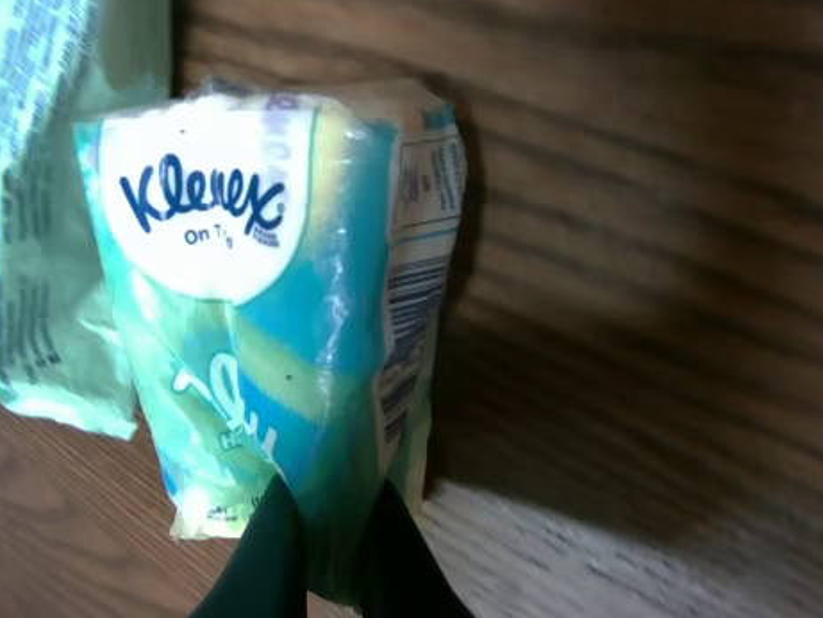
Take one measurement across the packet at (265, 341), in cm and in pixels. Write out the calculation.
Actual span ≈ 4.8 cm
Edges: (134, 371), (440, 301)
Span in the image = √((440 - 134)² + (371 - 301)²) = 314 px
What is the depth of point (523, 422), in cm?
9.2
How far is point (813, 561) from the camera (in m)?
0.075
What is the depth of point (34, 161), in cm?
9.0
